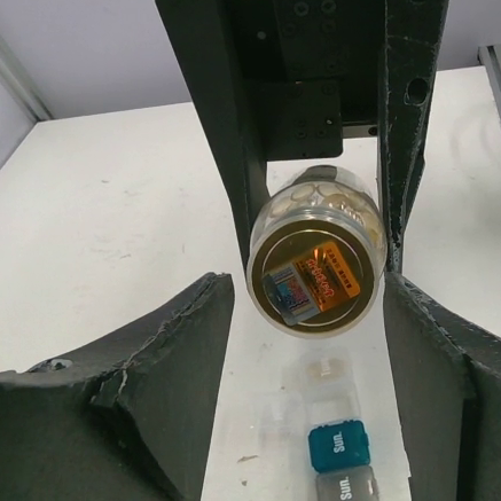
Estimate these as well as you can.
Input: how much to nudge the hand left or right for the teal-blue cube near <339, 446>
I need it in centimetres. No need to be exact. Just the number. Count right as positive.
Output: +2
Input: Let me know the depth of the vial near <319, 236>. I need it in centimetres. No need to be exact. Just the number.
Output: 13
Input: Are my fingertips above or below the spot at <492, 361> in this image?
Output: above
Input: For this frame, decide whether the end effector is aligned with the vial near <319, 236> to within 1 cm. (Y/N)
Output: N
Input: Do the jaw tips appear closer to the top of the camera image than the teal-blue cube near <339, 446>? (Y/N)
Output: Y
